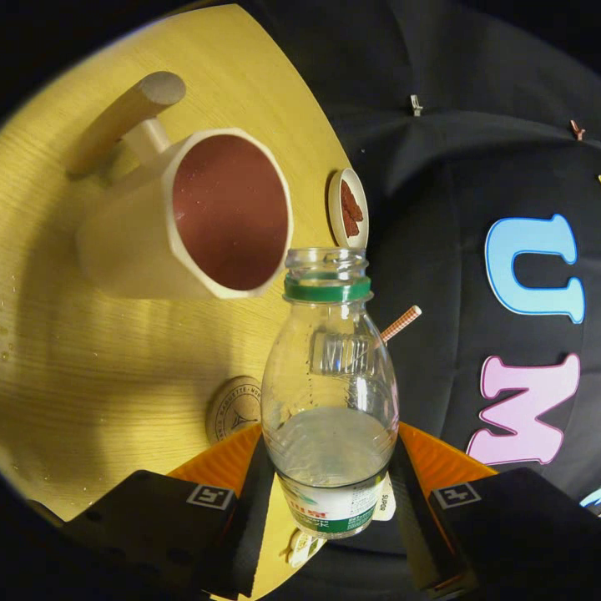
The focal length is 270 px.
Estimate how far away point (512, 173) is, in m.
0.63
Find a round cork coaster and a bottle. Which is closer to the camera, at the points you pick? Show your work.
Round cork coaster: at (235, 401), depth ~ 22.3 cm
Bottle: at (328, 391), depth ~ 9.1 cm
Depths: 9.1 < 22.3
Closer: bottle
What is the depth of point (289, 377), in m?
0.09
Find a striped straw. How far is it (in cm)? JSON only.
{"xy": [413, 311], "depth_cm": 31.4}
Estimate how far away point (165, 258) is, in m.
0.07
